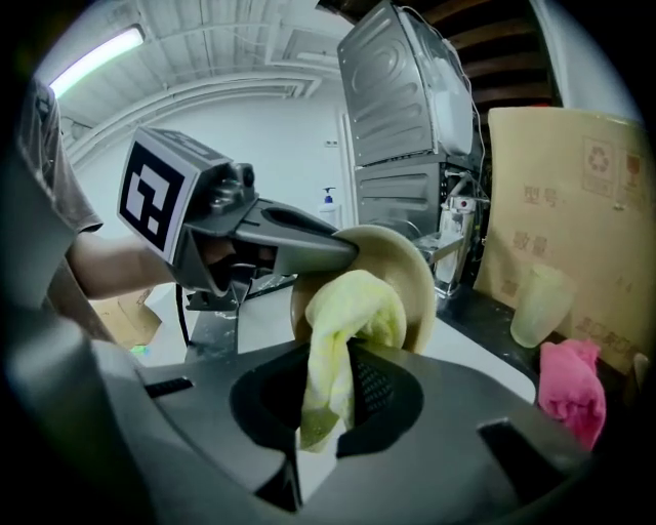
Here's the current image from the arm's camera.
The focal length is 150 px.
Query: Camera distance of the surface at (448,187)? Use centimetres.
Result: 45.2 centimetres
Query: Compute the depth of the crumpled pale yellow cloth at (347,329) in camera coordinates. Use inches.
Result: 3.1 inches
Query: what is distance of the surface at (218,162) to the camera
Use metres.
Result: 0.082 metres
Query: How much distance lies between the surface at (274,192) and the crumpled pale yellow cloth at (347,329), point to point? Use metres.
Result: 2.173 metres
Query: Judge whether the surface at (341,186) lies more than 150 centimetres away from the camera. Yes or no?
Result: yes
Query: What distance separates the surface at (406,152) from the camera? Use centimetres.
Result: 49.7 centimetres
